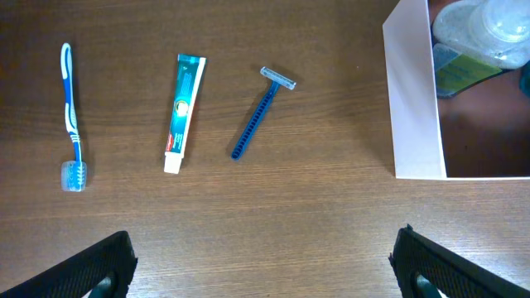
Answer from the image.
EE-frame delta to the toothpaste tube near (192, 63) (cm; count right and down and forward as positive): (-8.9, -2.2, 27.2)
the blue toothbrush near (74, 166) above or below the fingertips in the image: above
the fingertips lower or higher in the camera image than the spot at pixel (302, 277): higher
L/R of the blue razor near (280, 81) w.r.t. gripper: right
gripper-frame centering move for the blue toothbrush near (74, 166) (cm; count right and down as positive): (-22.6, 8.6)
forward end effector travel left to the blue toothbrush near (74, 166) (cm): 20.5
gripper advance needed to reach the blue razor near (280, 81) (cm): 25.0
